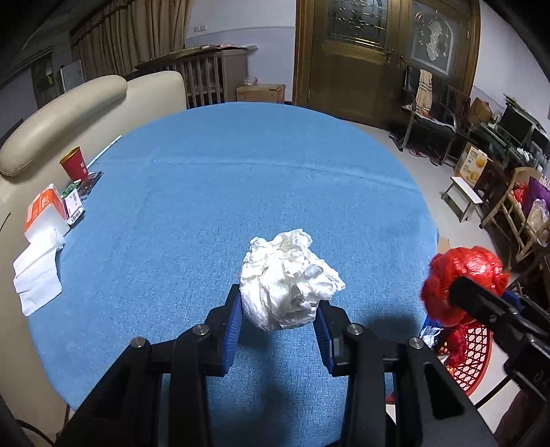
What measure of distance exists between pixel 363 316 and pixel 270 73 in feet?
8.796

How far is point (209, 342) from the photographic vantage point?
73mm

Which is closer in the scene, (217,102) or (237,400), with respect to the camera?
(237,400)

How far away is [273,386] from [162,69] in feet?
8.407

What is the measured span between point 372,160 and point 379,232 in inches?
8.07

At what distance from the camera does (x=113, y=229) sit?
0.253 m

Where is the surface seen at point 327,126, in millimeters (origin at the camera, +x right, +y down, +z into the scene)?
(141, -290, 491)

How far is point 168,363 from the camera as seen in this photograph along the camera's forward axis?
0.206 feet

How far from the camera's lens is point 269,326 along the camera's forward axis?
0.336 feet

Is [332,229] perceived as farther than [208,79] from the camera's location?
No

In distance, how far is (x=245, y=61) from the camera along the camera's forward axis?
5.906ft

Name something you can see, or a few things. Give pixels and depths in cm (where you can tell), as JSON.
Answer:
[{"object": "cream sofa", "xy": [86, 100]}, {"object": "orange-and-white tissue pack", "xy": [45, 211]}, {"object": "red paper cup", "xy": [74, 163]}, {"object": "bench", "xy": [240, 171], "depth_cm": 33.6}, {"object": "crumpled white plastic wad", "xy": [287, 280], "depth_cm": 10.1}, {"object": "white straw", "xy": [102, 151], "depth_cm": 44.7}]

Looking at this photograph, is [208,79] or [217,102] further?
[217,102]

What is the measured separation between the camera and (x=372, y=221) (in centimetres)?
26.7

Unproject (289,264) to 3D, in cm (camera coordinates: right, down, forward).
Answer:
(0.8, 1.4, 10.4)

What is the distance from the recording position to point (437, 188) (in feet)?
4.564

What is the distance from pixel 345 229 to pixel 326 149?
0.720ft

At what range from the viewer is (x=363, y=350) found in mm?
64
